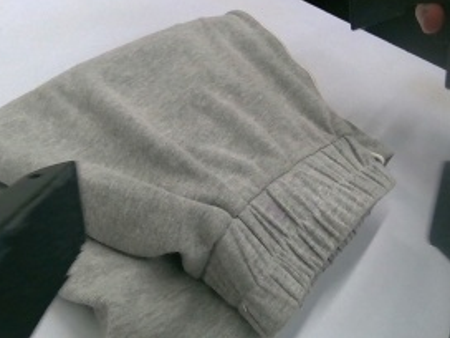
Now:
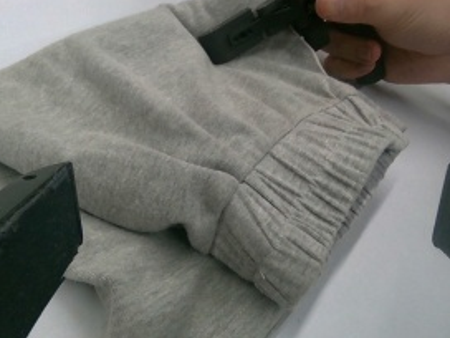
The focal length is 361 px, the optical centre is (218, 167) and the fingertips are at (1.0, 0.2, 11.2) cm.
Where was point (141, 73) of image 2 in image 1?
[144, 103]
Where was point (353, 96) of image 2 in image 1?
[349, 136]
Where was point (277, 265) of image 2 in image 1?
[258, 300]
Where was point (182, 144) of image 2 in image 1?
[181, 181]
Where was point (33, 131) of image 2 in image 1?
[40, 162]
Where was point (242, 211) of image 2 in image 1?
[232, 246]
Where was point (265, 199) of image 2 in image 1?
[254, 235]
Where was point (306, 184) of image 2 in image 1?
[295, 226]
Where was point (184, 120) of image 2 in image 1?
[183, 157]
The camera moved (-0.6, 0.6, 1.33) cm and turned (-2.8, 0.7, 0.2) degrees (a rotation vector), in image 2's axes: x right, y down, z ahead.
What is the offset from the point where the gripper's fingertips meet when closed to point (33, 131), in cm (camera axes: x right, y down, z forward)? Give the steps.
Same point in image 1: (40, 162)
Lens distortion: small
Corrected for the turn = (40, 162) rotated by (2.8, -0.7, -0.2) degrees = (34, 145)
Disparity in y = 145 - 131 = 14 px
Pixels from centre = 145 - 167 = -22 px
Depth = (focal length * move down - pixels from centre * move ahead) / disparity = (361 * 0.6 - (-22) * 1.33) / 14 = (216.6 - (-29.26)) / 14 = 245.86 / 14 = 17.6 cm
Right of the camera = (x - centre x) * depth / focal length = (33 - 218) * 17.6 / 361 = -9.0 cm
Down from the camera = (y - centre y) * depth / focal length = (131 - 167) * 17.6 / 361 = -1.8 cm
From the fingertips = (right, down, depth) - fingertips = (-9.0, -1.8, 17.6) - (1.0, 0.2, 11.2) = (-10.0, -2.0, 6.4) cm
Between the fingers? no
